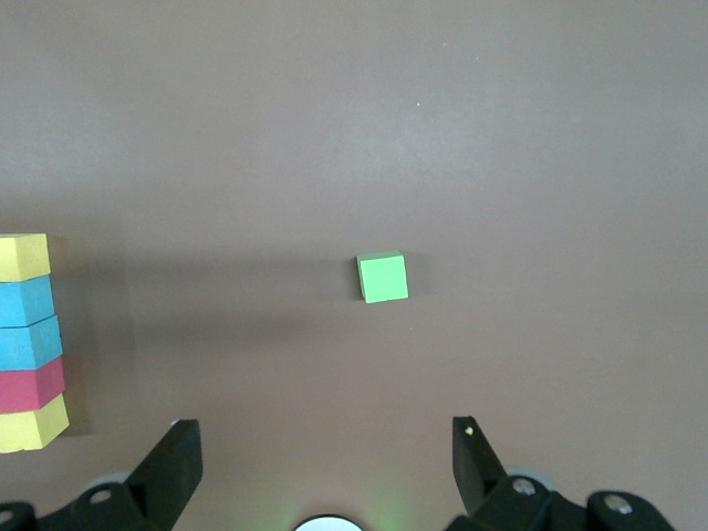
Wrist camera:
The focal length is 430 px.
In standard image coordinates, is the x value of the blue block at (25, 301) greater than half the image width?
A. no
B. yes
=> A
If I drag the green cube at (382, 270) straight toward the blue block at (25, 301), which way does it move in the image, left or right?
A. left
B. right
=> A
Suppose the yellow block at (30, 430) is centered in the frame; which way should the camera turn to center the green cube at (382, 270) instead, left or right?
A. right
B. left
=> A
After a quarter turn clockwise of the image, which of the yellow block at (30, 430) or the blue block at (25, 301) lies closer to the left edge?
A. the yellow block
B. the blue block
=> A
